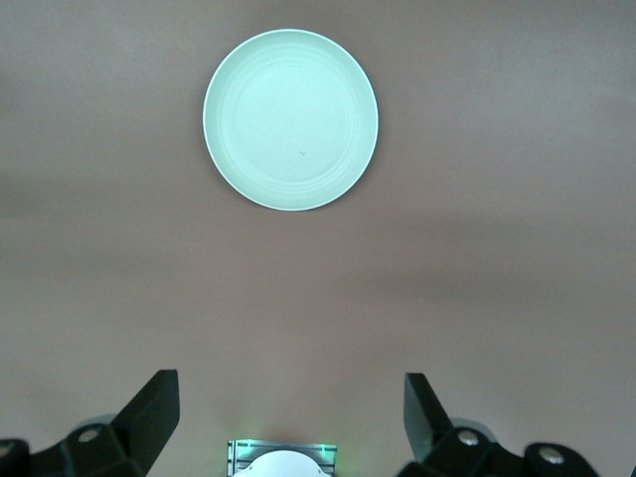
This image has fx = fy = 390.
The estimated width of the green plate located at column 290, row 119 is 22.5 centimeters.
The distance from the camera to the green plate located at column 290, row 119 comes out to 51.4 centimeters.
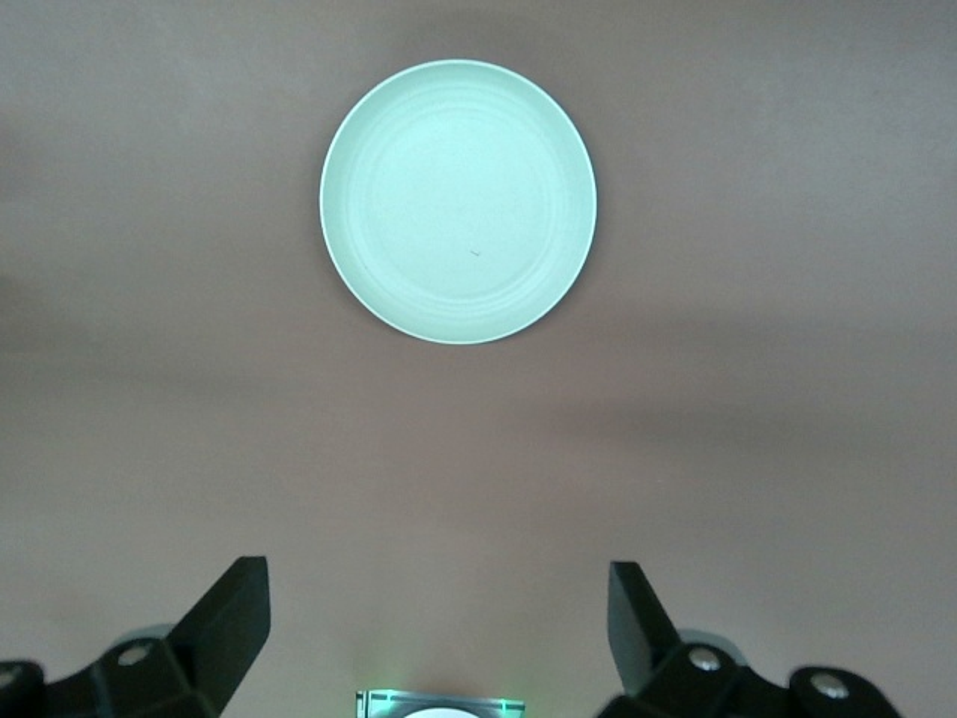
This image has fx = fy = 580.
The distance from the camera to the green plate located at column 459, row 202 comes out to 49.0 centimeters.
